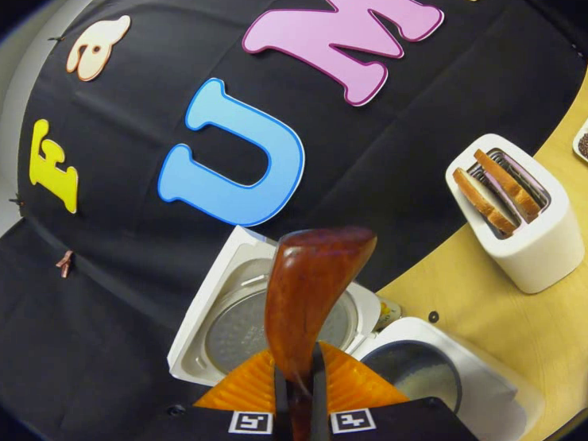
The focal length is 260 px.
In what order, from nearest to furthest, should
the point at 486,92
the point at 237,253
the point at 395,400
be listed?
1. the point at 395,400
2. the point at 237,253
3. the point at 486,92

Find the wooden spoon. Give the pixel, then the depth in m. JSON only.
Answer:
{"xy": [307, 295], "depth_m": 0.084}

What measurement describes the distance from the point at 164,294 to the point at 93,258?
0.947ft

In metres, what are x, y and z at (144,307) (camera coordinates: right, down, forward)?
(-0.491, 0.316, 0.681)

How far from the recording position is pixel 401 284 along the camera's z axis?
579 millimetres

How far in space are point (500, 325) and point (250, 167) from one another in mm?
595

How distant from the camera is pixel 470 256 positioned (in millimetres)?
419

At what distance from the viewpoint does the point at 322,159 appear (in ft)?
1.695

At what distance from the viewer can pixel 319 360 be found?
107 millimetres

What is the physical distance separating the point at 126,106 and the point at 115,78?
11.1cm

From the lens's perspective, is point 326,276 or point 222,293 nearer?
point 326,276

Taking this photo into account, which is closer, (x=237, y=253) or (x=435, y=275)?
(x=237, y=253)

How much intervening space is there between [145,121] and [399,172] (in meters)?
0.602

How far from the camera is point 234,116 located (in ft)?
1.572

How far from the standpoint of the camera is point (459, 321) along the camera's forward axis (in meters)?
0.358

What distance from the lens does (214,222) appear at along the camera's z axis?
604mm

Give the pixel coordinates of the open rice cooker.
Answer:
(423, 370)

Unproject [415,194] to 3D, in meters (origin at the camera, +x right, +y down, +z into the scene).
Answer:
(0.277, -0.070, 0.534)

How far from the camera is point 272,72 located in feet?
1.401
